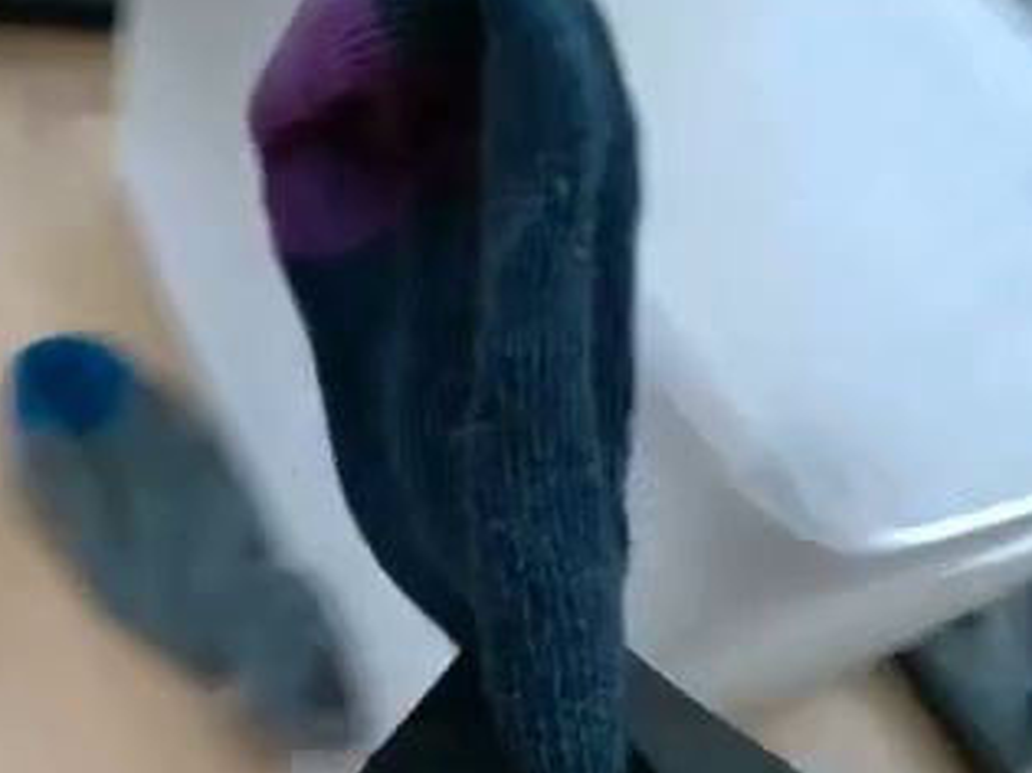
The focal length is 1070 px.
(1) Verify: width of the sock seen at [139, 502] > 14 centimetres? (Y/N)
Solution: N
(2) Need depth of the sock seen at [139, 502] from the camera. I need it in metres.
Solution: 0.358
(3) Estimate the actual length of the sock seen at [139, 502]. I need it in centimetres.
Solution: 17.0
